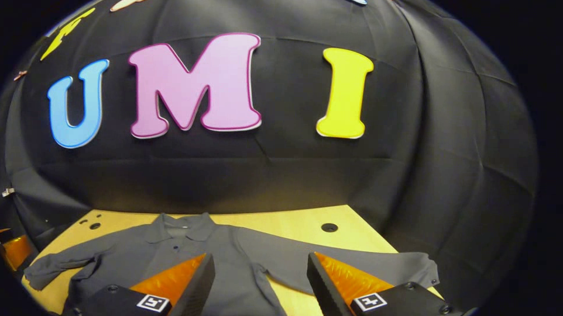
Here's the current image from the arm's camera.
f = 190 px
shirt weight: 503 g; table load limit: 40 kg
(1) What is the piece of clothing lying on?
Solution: a light wooden table
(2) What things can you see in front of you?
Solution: a grey shirt, a wooden table, black fabric, colourful letters, two gripper fingers
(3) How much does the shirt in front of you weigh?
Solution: 503 g
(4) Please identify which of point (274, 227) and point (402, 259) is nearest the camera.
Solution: Point (402, 259)
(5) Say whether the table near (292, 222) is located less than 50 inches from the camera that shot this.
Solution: Yes
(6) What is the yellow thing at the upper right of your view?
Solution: It is a big yellow letter I on the black fabric.
